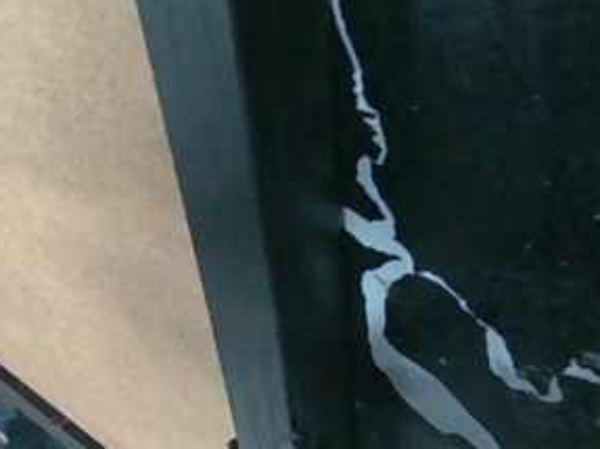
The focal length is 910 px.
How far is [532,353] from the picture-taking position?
0.400 ft

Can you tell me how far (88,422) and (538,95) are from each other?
0.191 meters

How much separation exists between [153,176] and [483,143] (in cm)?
5.3

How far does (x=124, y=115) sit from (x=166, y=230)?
0.074 ft

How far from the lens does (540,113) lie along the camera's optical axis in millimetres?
98

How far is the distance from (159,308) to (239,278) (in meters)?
0.049

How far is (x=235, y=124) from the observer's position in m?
0.103

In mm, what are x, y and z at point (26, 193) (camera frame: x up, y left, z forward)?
(7, 54, 175)

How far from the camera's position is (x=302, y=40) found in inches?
4.04

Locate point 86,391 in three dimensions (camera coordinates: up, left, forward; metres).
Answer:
(-0.045, 0.057, 0.236)

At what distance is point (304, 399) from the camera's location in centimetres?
14.0

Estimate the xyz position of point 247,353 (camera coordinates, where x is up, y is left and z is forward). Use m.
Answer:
(-0.019, 0.008, 0.135)

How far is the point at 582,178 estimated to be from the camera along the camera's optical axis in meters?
0.100

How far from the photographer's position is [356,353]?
14.7 cm

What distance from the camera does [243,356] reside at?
13.7cm

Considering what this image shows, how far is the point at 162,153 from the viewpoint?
13.3cm
